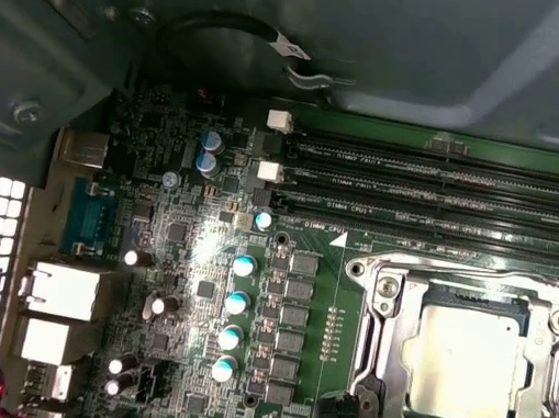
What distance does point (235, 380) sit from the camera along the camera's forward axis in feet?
0.57

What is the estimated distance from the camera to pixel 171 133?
18.6cm

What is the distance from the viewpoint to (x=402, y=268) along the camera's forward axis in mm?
170

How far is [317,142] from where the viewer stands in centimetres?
17.9

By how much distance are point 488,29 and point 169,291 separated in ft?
0.47

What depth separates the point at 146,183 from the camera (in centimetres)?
18.4

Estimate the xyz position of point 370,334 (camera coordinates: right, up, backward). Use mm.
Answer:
(36, -49, -166)

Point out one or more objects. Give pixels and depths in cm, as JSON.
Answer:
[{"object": "dull silver-grey square cpu", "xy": [468, 363], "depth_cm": 15.9}, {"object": "closed silvery frame cpu cover", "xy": [556, 374], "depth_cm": 15.8}]

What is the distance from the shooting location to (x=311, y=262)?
6.71 inches

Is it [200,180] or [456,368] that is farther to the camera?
[200,180]

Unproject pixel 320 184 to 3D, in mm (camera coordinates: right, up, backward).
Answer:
(17, 10, -177)

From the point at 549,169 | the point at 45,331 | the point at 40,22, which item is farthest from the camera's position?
the point at 549,169

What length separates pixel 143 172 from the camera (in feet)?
0.61

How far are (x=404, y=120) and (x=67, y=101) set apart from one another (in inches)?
4.88

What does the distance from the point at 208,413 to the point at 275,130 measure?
117 mm

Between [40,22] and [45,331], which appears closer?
[40,22]

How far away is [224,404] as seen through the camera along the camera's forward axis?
171mm

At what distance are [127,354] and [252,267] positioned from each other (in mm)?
62
